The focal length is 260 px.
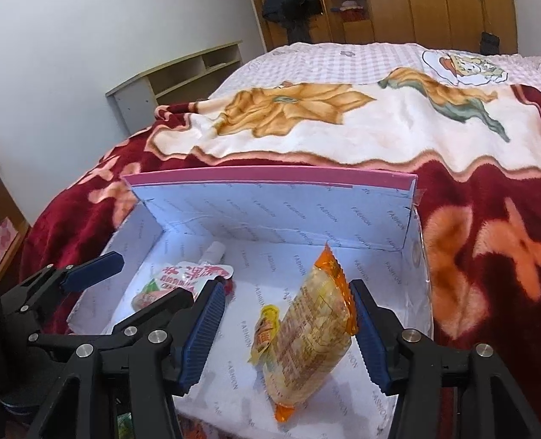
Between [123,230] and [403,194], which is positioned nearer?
[403,194]

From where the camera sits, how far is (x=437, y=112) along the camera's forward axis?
15.08 inches

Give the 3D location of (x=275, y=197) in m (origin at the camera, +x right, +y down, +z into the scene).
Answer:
(0.004, -0.017, 0.204)

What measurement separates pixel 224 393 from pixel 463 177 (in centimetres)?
32.0

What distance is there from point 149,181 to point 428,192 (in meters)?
0.28

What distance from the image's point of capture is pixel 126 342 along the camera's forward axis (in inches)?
3.65

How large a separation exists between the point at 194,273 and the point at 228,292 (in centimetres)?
3.3

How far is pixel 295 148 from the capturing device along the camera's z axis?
368 millimetres

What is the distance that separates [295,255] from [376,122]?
30.6 centimetres

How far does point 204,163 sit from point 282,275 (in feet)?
0.77

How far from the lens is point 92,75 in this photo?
1.14 metres

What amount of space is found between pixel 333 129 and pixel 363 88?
9.78 inches

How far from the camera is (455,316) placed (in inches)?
5.73

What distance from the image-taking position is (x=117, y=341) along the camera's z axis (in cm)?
9.3

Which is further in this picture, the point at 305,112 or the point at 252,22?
the point at 252,22

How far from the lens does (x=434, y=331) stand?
14.9 centimetres

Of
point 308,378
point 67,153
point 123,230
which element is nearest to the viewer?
point 308,378

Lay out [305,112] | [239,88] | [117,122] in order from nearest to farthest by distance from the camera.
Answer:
[305,112], [239,88], [117,122]

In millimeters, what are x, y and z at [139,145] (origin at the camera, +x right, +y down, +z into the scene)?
(-288, -160, 507)

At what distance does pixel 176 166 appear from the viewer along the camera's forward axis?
1.425 ft

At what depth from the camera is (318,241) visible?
23.0 cm

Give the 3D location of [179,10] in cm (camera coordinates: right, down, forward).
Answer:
(-80.7, -176.0, 159.9)

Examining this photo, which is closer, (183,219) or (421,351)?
(421,351)
